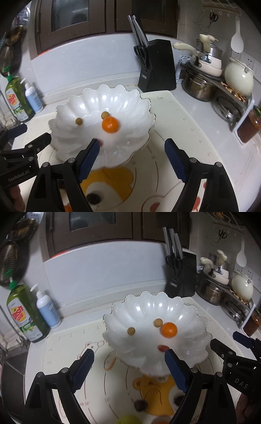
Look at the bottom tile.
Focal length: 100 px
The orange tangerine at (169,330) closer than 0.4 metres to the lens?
Yes.
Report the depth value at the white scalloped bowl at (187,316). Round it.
Approximately 0.29 metres.
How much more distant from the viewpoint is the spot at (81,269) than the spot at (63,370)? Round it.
Approximately 0.23 metres.
